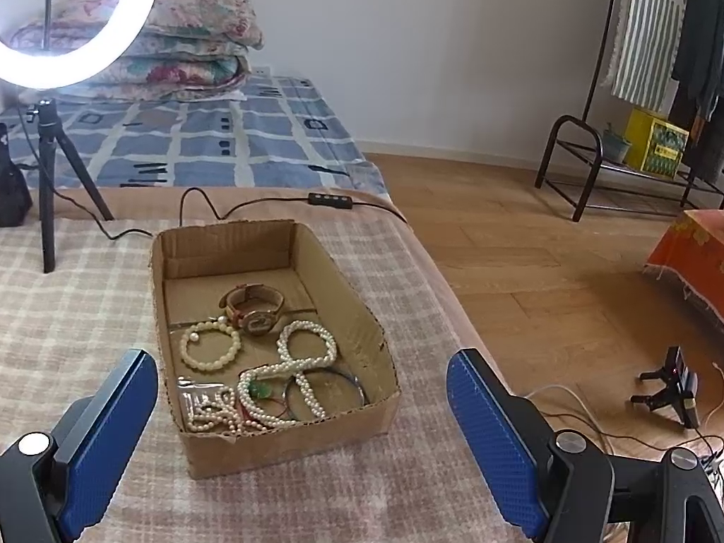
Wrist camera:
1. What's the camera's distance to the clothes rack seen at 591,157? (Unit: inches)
approximately 58.7in
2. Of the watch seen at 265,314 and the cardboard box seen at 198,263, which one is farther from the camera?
the cardboard box
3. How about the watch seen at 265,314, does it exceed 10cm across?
no
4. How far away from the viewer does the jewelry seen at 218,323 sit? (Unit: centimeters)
approximately 41.0cm
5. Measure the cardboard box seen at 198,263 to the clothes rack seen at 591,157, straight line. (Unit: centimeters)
approximately 170.0cm
